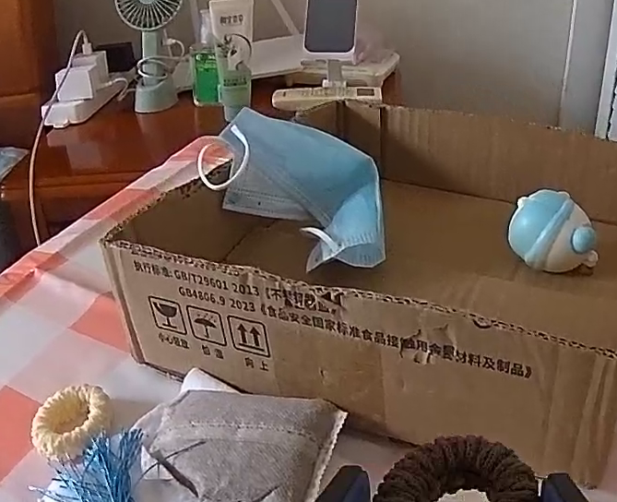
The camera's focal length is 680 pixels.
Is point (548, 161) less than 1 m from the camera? Yes
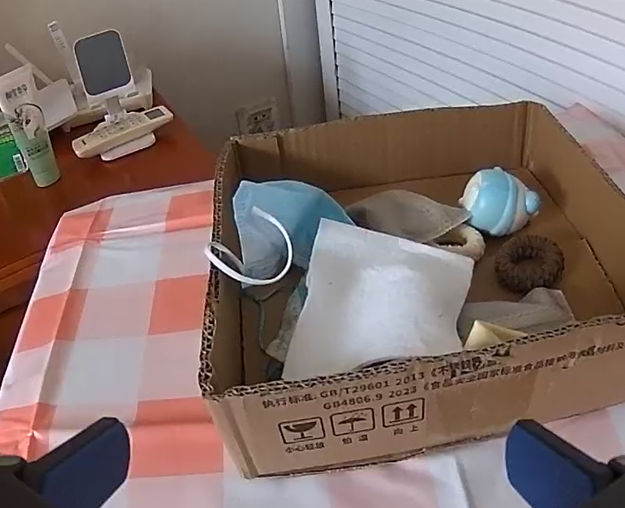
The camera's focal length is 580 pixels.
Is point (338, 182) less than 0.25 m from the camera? No
